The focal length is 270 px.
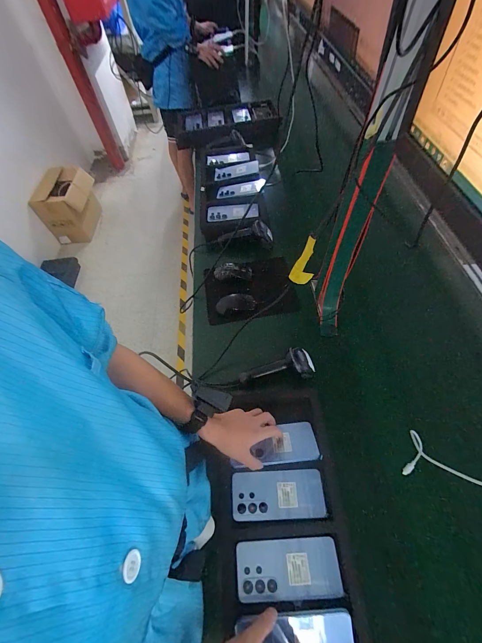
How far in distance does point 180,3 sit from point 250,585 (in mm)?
1935

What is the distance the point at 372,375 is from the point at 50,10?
273.6cm

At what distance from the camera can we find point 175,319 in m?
1.521

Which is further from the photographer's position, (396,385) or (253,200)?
(253,200)

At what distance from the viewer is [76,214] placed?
1.775 m

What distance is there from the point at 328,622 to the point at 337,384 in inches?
14.88

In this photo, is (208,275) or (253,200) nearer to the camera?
(208,275)

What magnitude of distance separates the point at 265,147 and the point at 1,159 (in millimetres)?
1473

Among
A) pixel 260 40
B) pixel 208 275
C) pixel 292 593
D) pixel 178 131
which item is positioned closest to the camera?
pixel 292 593

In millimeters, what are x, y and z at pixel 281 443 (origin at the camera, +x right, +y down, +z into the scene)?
(81, 243, 527)

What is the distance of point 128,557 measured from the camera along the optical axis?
8.28 inches

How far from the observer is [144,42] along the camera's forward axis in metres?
1.395

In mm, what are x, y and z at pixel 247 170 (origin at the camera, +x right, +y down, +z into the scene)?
(25, -558, 984)

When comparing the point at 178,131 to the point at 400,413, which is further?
the point at 178,131

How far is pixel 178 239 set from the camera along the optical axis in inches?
74.85

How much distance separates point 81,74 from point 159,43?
96.1cm

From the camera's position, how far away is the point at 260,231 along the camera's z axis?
2.715ft

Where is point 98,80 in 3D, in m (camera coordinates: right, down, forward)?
(-1.040, -1.764, 1.942)

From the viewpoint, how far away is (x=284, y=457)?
20.07 inches

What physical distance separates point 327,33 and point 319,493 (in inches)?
35.54

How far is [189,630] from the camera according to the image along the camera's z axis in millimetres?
364

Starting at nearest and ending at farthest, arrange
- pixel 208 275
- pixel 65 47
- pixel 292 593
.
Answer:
pixel 292 593 < pixel 208 275 < pixel 65 47

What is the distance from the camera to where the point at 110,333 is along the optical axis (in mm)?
354
